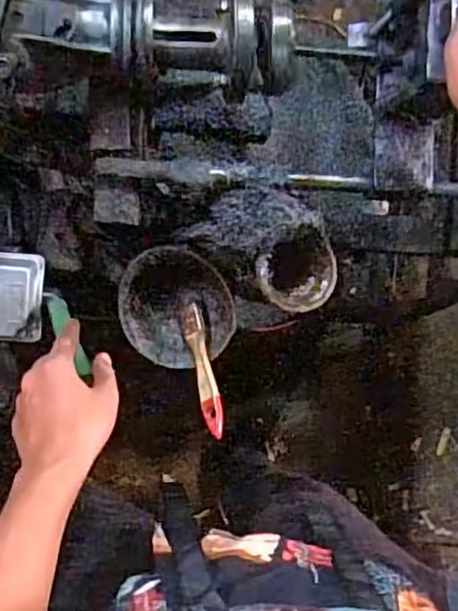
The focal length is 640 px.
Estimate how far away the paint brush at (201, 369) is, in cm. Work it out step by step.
Edge pixels: (187, 301), (218, 440)
Physical span parallel to the image plane ≈ 14.4 cm
Span in pixels = √((218 - 187)² + (440 - 301)²) = 142 px
Depth = focal length × physical span / span in pixels = 640 × 14.4 / 142 = 64.9 cm
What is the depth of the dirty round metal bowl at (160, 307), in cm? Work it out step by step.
Edge pixels: (174, 245), (174, 369)
Physical span parallel to the image plane ≈ 13.0 cm
Span in pixels = 369 - 245 = 124 px
Depth = focal length × physical span / span in pixels = 640 × 13.0 / 124 = 67.1 cm
